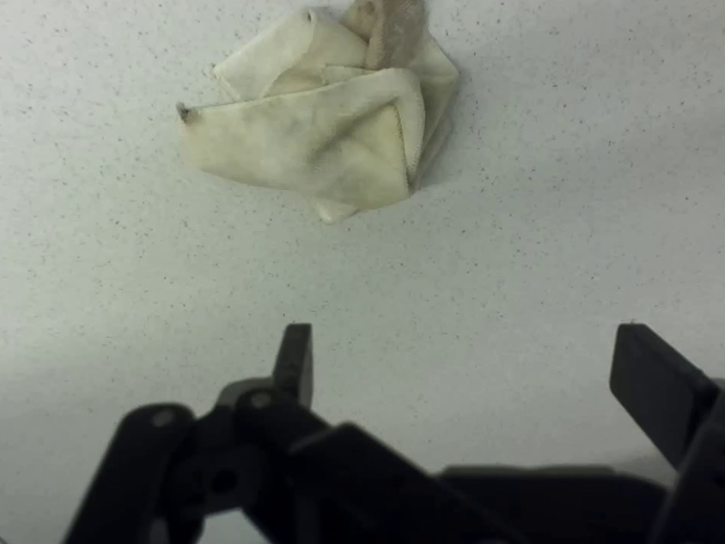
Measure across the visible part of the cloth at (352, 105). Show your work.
Real size ≈ 19.5 cm
Edges: (188, 154), (457, 74)
Size in the image = √((457 − 188)² + (154 − 74)²) = 281 px
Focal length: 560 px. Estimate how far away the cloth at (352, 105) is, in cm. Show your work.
Depth = focal length × real size ÷ size in the image = 560 × 19.5 ÷ 281 = 38.9 cm
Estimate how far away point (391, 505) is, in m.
0.08
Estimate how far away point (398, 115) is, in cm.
39.4
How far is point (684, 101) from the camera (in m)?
0.41
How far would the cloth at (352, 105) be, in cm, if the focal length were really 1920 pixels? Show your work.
Depth = focal length × real size ÷ size in the image = 1920 × 19.5 ÷ 281 = 133.2 cm
